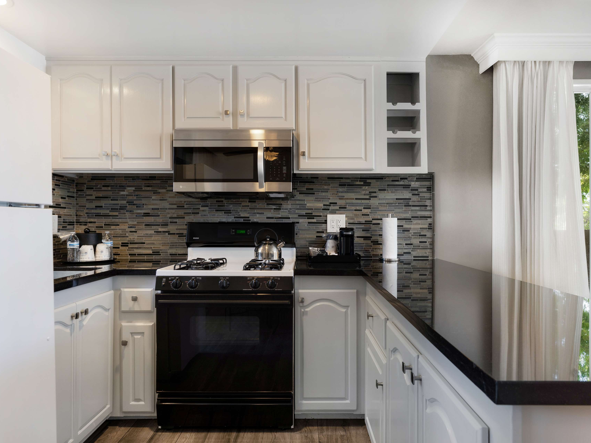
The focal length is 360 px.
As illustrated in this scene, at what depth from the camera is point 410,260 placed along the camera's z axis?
7.83ft

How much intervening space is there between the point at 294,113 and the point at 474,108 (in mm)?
1201

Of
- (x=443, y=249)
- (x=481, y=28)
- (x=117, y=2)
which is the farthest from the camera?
(x=443, y=249)

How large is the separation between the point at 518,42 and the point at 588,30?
14.4 inches

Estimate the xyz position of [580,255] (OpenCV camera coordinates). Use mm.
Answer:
(1707, 207, 2177)

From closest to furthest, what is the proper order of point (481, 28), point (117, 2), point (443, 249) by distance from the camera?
point (117, 2) → point (481, 28) → point (443, 249)

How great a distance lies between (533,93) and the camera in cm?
223

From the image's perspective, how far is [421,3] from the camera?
5.69ft

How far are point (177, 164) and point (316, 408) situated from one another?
1.62 m

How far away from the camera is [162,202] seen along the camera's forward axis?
8.16ft

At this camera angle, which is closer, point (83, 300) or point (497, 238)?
point (83, 300)

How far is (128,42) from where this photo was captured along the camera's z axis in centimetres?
208

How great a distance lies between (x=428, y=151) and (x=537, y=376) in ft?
6.59

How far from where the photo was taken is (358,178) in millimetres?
2479

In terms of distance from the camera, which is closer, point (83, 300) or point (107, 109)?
point (83, 300)

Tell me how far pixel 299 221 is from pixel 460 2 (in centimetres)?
150

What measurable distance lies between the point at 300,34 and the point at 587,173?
2.05 m

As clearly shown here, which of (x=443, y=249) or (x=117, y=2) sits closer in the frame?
(x=117, y=2)

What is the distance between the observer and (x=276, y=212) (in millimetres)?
2487

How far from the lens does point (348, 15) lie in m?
1.81

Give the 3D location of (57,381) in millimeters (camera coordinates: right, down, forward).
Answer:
(-1017, 685, 1529)

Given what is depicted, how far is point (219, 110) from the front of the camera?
87.9 inches

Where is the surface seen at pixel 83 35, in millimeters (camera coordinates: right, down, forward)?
(-1184, -1038, 1997)
